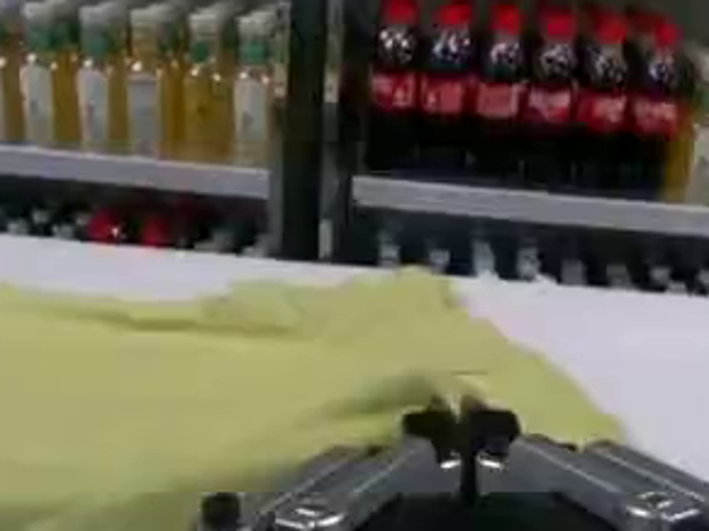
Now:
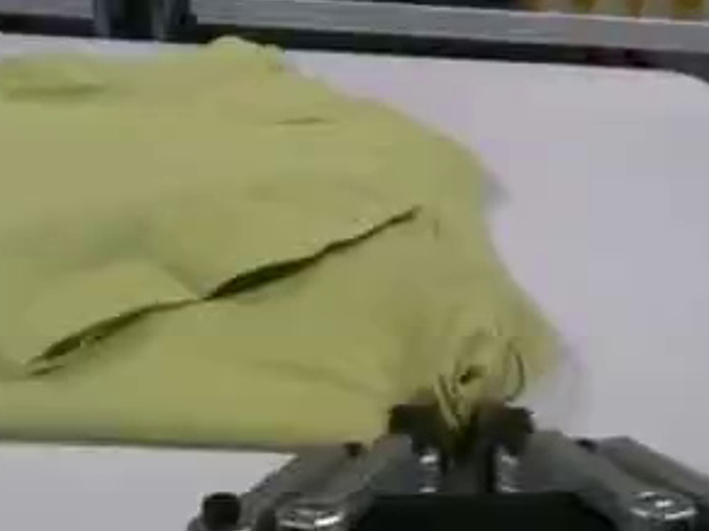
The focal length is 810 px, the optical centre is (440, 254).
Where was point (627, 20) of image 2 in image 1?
out of view
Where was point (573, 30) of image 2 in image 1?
out of view
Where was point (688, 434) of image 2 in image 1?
out of view
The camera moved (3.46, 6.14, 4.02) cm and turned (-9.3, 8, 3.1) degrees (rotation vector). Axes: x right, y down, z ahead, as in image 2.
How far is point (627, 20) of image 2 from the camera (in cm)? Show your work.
Match in image 1: out of view, so can't triangulate
Estimated depth ~ 108.5 cm
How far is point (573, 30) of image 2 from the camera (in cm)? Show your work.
Match in image 1: out of view, so can't triangulate
Estimated depth ~ 108.7 cm
